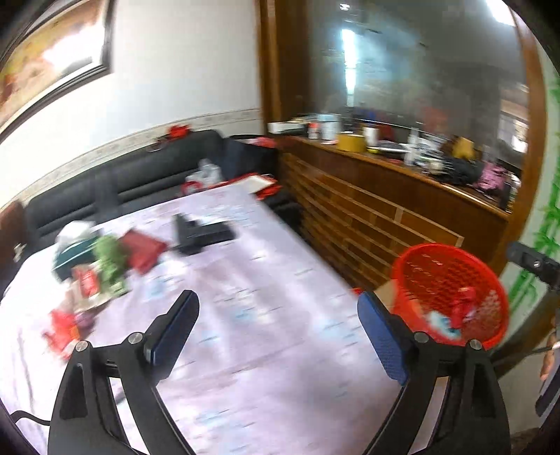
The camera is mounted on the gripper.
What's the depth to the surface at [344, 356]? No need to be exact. 20 cm from the camera.
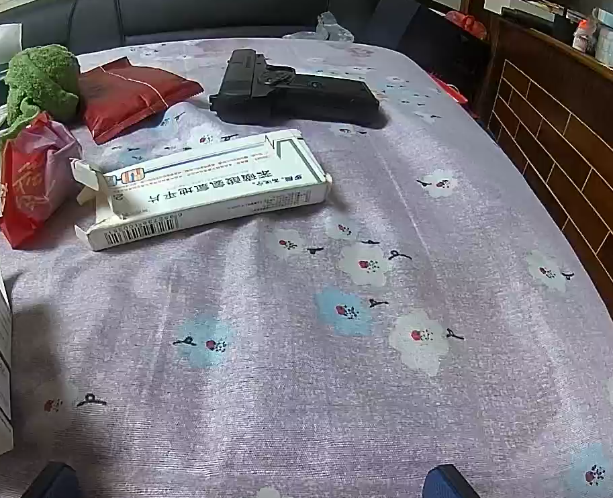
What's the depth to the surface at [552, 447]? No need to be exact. 11 cm from the camera.
